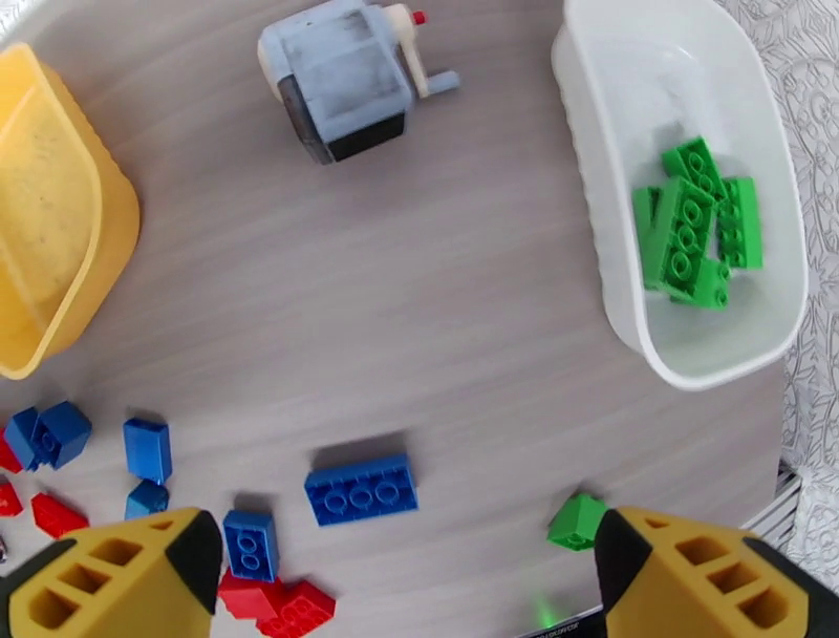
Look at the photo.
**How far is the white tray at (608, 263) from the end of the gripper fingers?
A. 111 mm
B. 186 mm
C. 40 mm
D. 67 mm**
B

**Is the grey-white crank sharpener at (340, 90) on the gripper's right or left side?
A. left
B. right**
A

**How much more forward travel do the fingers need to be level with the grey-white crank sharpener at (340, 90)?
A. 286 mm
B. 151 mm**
B

